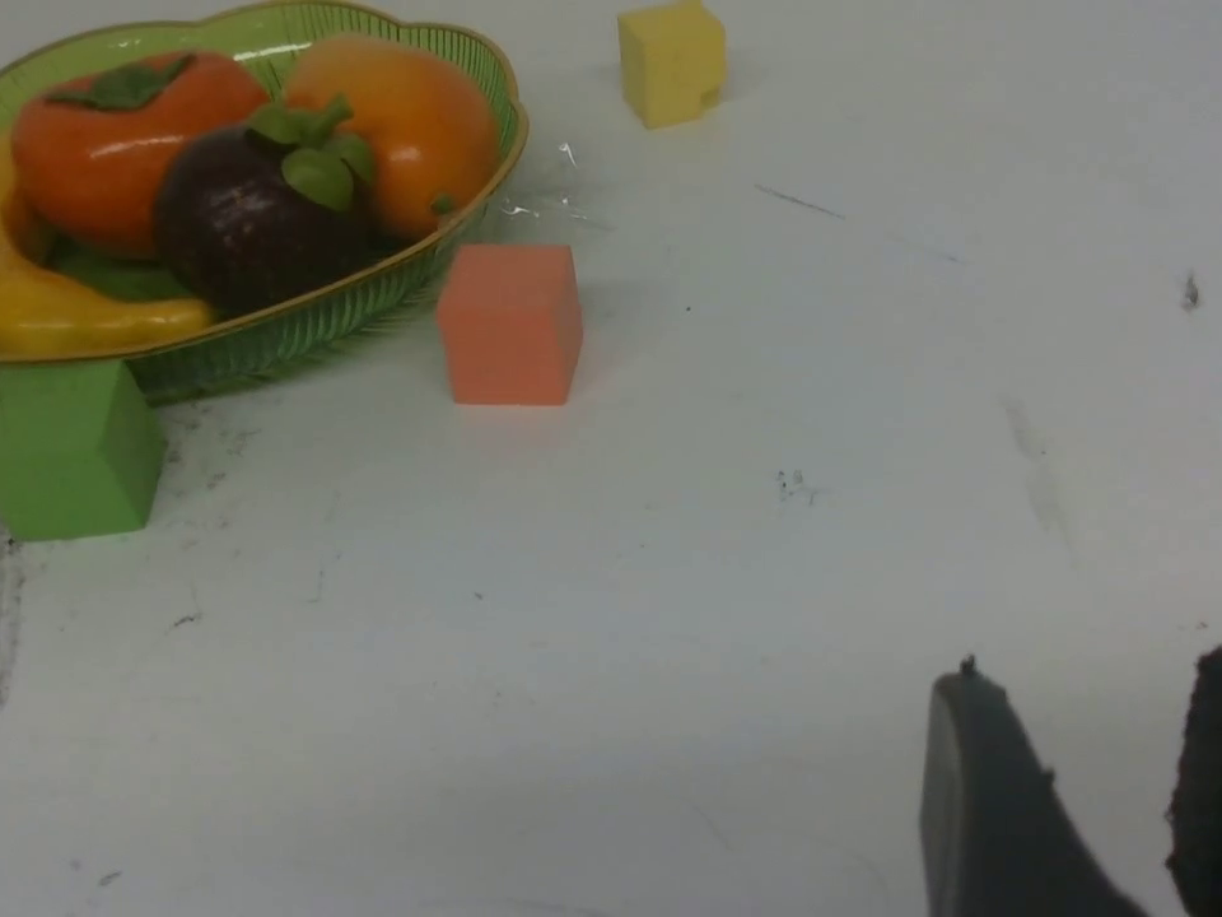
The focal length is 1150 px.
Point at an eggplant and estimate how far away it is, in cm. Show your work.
Location: (265, 189)
Edge pixels: (156, 248), (373, 166)
Size in the image = √((373 - 156)² + (248 - 166)²) = 232 px
Physical size ≈ 7.4 cm
Distance = focal length · physical size / size in the image = 1150 · 7.4 / 232 = 36.7 cm
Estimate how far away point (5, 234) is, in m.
0.397
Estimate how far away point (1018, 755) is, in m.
0.100
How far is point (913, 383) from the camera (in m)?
0.371
